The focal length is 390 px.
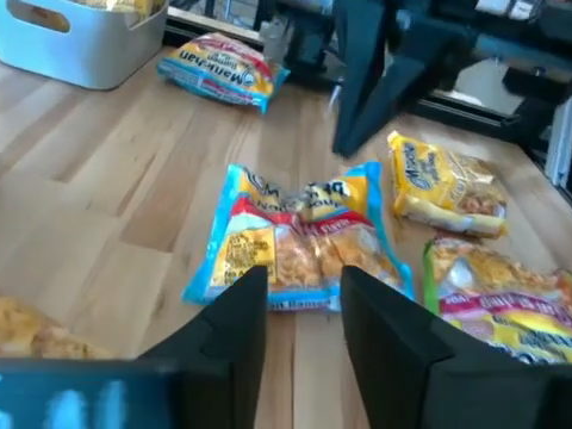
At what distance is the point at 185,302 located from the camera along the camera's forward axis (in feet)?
0.774

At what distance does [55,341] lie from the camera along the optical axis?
160 millimetres

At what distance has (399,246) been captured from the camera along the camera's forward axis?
338 mm

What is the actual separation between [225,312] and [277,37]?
56.8 cm

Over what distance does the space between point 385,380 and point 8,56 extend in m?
0.461

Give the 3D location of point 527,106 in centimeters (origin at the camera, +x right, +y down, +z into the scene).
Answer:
(36.6, -16.4, 59.3)

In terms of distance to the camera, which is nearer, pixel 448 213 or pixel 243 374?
pixel 243 374

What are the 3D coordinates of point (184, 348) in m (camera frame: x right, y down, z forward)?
(-0.016, 0.021, 0.060)

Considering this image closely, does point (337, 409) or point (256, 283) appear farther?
point (337, 409)

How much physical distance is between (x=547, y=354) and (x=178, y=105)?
0.392 metres

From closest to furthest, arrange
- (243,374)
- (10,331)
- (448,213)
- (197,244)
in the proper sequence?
1. (243,374)
2. (10,331)
3. (197,244)
4. (448,213)

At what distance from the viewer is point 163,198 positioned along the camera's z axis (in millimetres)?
302

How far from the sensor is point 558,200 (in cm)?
50.3

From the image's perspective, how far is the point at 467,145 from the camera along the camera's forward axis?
561mm

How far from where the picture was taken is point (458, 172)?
0.402m

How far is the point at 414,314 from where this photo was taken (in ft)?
0.251

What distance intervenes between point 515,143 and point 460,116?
0.338 ft
